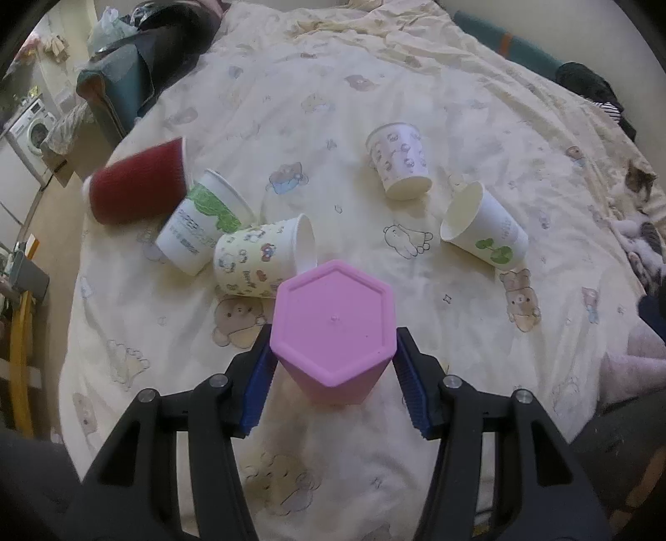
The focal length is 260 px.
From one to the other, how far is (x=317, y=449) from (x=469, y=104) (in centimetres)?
59.3

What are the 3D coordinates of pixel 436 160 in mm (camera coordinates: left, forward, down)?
(-137, 304, -144)

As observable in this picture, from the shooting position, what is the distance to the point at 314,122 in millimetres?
334

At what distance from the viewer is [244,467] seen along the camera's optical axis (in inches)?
5.15

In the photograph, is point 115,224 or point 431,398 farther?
point 115,224

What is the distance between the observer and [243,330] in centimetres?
20.0

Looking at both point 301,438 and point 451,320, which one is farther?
point 451,320

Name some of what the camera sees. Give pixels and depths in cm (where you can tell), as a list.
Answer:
- pink cup (333, 329): 8.5 cm
- green leaf band (209, 202)
- bed (375, 83): 39.6 cm

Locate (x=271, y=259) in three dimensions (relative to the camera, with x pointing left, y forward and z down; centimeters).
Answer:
(4.3, 17.2, -0.6)

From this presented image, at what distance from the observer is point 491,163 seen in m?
0.308

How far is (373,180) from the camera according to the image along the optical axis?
0.286m

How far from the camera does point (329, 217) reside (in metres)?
0.259

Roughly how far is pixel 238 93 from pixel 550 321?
587 millimetres

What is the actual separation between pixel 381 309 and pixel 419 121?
1.198 feet

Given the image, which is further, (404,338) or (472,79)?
(472,79)

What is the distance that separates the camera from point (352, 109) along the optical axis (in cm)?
35.1

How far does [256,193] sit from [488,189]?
293mm

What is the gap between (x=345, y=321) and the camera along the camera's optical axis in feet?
0.284
